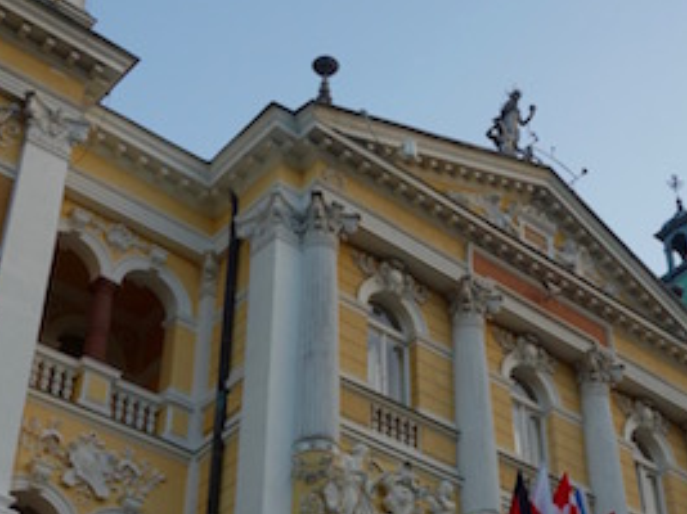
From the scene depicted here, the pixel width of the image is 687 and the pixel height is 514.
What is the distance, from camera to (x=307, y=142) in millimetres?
21856

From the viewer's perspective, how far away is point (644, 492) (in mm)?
24900

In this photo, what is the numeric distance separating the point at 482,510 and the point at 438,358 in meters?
3.03

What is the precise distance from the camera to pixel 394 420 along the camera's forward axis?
67.7 feet

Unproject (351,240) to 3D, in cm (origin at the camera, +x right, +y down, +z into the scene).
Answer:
(14, -27, 2199)

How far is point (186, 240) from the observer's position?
73.7 feet

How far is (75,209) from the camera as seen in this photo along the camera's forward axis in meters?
21.4

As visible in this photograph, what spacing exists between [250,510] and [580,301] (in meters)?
10.1

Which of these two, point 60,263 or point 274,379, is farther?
point 60,263

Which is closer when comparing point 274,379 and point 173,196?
point 274,379

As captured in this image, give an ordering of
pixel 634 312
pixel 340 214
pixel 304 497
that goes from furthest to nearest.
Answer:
pixel 634 312 > pixel 340 214 > pixel 304 497

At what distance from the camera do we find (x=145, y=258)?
2186 centimetres

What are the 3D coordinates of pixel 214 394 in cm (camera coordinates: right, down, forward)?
(-197, 214, 2039)

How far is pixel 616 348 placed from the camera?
2586cm

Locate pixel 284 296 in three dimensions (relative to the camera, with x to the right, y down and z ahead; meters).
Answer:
(-0.90, 0.62, 20.27)

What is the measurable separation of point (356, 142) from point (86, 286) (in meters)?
5.25

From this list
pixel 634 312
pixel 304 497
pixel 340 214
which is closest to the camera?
pixel 304 497

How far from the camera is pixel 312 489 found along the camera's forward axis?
1797 cm

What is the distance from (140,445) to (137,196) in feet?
15.4

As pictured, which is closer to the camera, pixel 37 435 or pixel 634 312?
pixel 37 435

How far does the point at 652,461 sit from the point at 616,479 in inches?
113

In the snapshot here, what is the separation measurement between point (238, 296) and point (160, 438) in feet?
9.26

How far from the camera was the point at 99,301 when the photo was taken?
20.9 metres
